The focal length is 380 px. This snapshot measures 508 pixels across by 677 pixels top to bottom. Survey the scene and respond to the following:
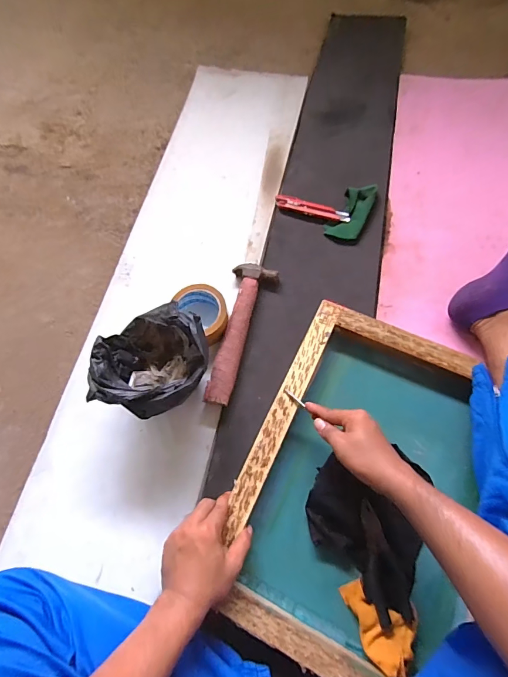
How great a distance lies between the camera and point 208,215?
0.771 m

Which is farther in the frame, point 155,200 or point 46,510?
point 155,200

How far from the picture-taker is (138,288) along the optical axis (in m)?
0.723

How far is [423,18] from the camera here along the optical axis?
35.32 inches

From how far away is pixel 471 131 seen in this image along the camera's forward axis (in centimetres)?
78.4

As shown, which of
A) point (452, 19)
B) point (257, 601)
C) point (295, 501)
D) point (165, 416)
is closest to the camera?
point (257, 601)

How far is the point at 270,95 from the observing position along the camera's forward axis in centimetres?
85.4

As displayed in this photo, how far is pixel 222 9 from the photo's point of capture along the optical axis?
94.7cm

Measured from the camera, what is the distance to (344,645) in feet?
1.632

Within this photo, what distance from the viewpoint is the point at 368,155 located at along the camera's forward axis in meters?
0.765

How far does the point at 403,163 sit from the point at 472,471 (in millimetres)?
581

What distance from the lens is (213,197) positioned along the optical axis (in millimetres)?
787

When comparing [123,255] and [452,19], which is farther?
[452,19]

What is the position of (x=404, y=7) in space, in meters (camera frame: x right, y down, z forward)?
(0.356, -0.783, 0.910)

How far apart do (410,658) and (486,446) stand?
0.277 meters

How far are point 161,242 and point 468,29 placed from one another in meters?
0.860

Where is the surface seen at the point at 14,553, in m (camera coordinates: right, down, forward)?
(-0.356, 0.320, 0.572)

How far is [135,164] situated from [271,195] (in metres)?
0.317

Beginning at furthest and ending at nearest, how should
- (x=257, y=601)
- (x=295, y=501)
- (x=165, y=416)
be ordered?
1. (x=165, y=416)
2. (x=295, y=501)
3. (x=257, y=601)

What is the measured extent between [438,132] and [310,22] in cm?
44.1

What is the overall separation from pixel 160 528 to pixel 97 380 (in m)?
0.247

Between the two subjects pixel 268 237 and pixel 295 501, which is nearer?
pixel 295 501

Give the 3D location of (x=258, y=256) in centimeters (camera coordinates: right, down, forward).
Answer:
(0.9, -15.4, 72.6)
